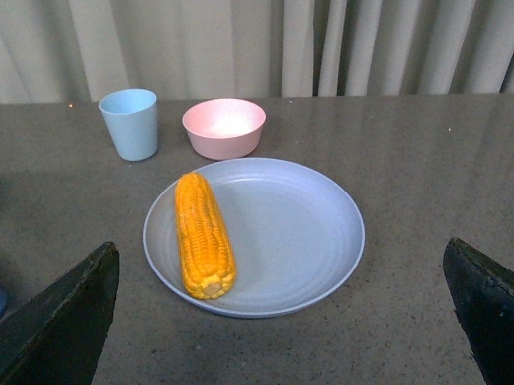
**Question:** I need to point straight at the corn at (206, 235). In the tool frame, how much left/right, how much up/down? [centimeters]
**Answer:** 4.6 left / 16.7 down

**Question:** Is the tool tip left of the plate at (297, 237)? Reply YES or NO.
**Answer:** YES

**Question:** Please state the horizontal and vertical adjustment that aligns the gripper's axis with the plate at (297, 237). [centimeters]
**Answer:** 4.3 right / 20.4 down

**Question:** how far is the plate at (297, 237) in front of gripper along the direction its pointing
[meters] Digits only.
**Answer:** 0.241

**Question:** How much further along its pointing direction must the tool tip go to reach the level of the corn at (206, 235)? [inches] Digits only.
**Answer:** 7.9

